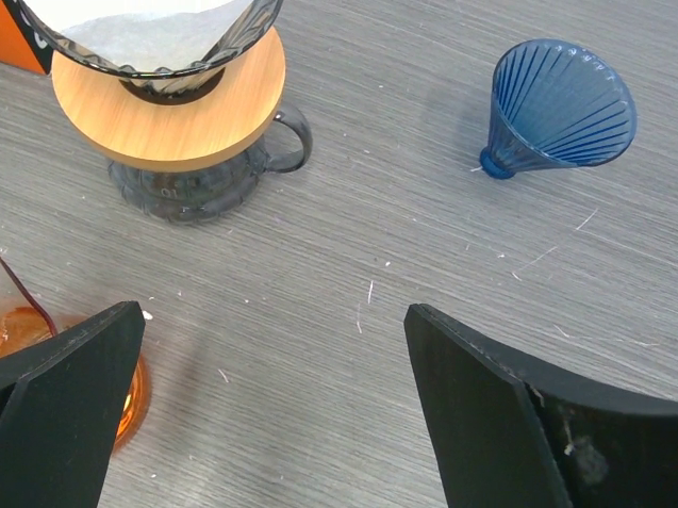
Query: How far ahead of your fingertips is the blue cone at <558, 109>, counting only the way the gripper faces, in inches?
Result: Approximately 8.1 in.
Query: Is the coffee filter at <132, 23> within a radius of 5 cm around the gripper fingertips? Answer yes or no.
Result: No.
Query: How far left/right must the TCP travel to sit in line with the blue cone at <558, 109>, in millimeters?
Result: My estimate is 202 mm to the right.
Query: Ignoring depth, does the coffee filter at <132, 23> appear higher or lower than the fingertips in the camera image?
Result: In the camera image, the coffee filter at <132, 23> appears higher than the fingertips.
